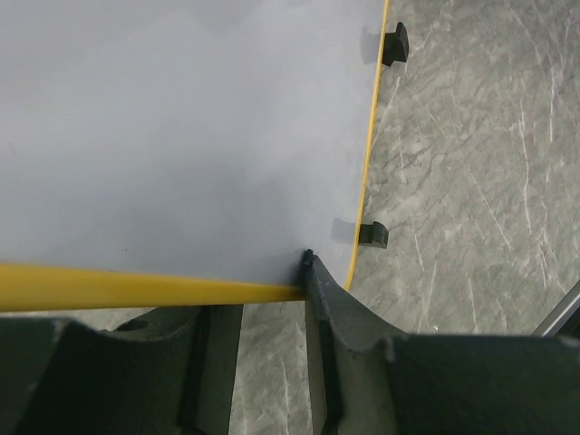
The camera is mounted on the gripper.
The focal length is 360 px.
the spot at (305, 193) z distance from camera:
7 inches.
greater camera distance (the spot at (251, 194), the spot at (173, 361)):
The spot at (251, 194).
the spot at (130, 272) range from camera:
3 inches.
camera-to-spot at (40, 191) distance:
3 inches.
